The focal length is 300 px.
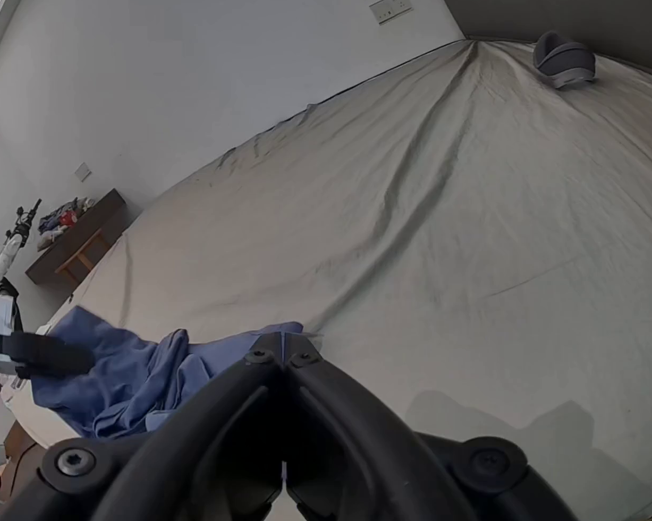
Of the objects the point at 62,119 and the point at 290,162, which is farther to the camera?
the point at 62,119

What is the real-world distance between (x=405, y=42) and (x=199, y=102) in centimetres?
106.4

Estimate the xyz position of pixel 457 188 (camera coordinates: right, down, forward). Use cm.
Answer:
(17.2, -8.7, 36.1)

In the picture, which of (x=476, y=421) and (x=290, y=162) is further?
(x=290, y=162)

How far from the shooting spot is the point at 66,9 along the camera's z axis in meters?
0.840

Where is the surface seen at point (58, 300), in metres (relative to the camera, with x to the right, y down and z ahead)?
(-2.164, 0.441, 1.825)

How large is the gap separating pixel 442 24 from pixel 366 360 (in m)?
1.409

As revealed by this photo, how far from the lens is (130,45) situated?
1.065m

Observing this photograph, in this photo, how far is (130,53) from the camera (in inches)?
42.99

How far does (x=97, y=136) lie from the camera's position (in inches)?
56.13

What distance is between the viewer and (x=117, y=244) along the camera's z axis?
4.231 ft

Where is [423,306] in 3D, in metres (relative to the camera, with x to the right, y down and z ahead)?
(0.090, 0.044, 0.272)

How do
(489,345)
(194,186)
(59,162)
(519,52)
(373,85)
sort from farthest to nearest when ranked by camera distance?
(59,162) > (194,186) > (373,85) > (519,52) > (489,345)

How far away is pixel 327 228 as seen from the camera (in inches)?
17.84

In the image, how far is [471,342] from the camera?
223 mm

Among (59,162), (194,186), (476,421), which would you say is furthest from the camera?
(59,162)

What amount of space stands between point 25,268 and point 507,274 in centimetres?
286.5

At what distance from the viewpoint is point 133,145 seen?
1468 mm

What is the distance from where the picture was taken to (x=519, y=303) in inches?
8.65

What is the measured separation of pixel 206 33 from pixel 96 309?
1.291 meters

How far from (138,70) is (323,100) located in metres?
1.032

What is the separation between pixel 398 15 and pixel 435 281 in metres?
1.297

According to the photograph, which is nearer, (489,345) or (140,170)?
(489,345)
